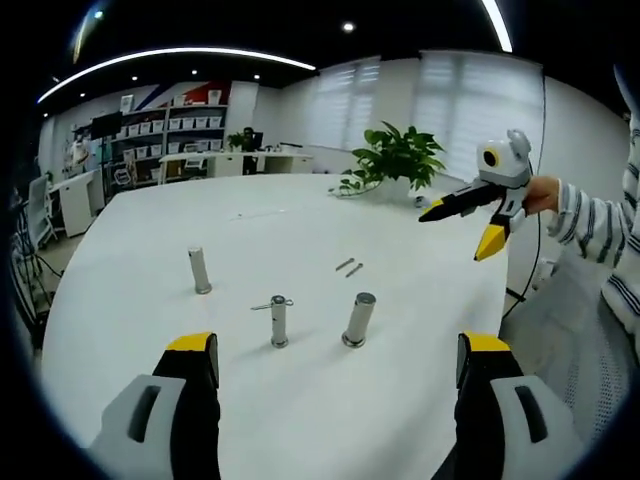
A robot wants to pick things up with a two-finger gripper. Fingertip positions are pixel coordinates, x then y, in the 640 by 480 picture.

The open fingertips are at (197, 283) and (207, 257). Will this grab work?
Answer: Yes

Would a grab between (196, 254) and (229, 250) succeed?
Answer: No

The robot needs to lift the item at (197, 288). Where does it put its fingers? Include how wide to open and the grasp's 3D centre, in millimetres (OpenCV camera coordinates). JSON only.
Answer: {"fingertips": [[184, 270], [212, 269]], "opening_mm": 41, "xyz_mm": [-176, 32, 232]}

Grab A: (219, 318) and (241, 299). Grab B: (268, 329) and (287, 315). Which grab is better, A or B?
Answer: B

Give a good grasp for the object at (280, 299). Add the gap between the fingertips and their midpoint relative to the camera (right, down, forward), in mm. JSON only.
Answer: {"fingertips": [[261, 322], [297, 322]], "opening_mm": 35, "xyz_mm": [-54, 75, 190]}

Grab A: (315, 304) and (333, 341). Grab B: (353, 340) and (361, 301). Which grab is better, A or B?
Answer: B

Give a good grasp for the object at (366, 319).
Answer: [[327, 317], [387, 321]]

